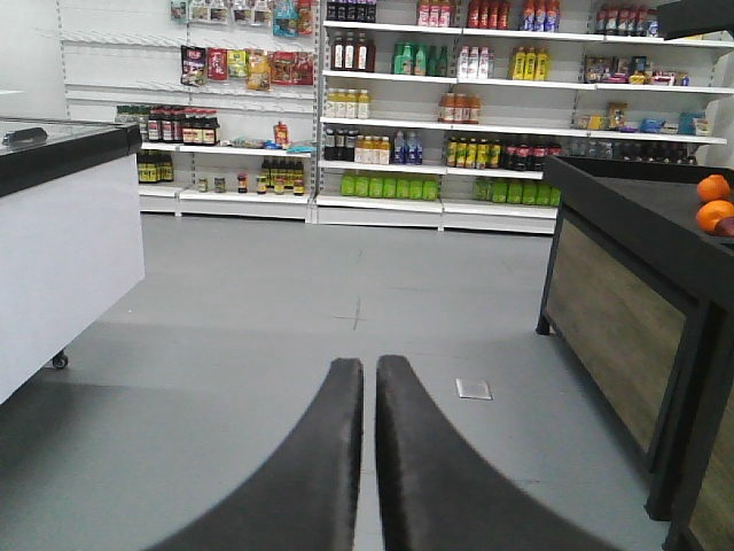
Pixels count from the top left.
What depth does the camera see point x=271, y=288 at? Give it in cm. 280
Of point x=521, y=178 and point x=100, y=295, which one is farther from the camera? point x=521, y=178
How far apart are point x=521, y=178 and point x=129, y=22 in real space, point to point? Give it in cm. 294
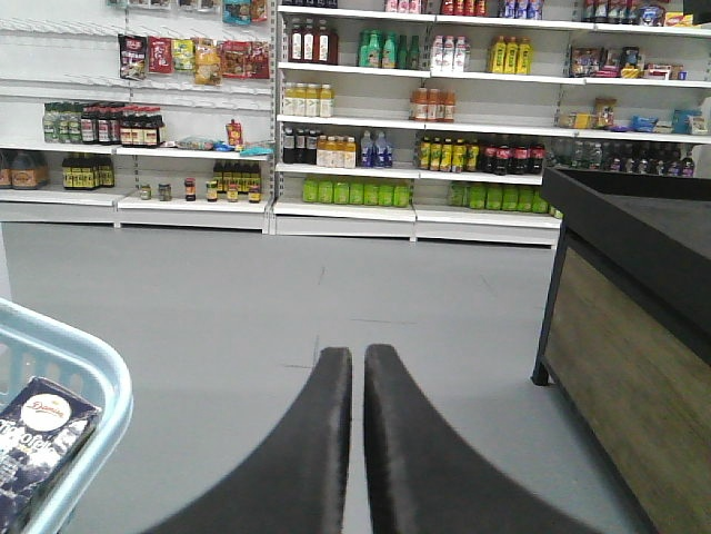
What depth does the camera see point x=341, y=255 at? Give it in cm. 315
Of point x=370, y=269 and point x=577, y=258, which one is farther from the camera? point x=370, y=269
How far apart are point x=370, y=269 and point x=611, y=45 in real space, point to point? Give it in cm. 207
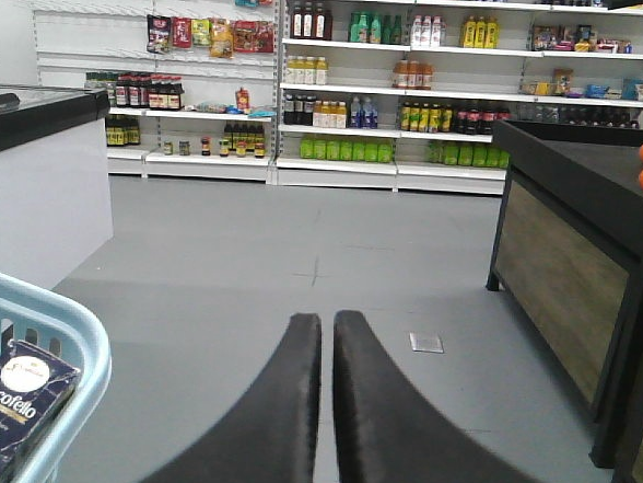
What depth does the camera see point x=289, y=134 at? Give it in cm. 409
Of point x=381, y=231 and point x=277, y=82, which one is farther from the camera? point x=277, y=82
How far apart are point x=525, y=112 and point x=449, y=402 in real space, point to point? Give it in cm. 290
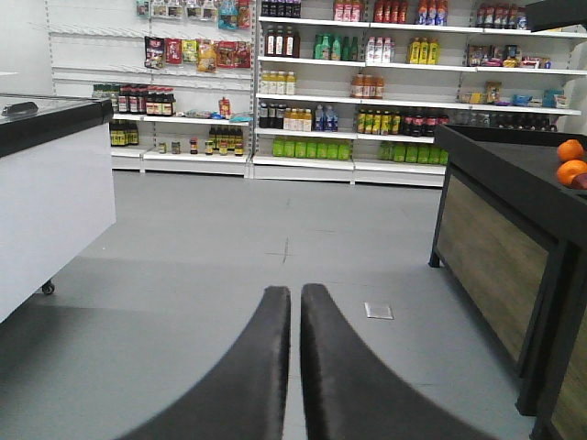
What depth does the camera see point x=61, y=288 at? Give it in cm. 205
Of point x=239, y=240 and point x=292, y=115, which one is farther from the camera? point x=292, y=115
How far apart are point x=239, y=240 and point x=61, y=288 in real space, point to point? Give it in cm. 96
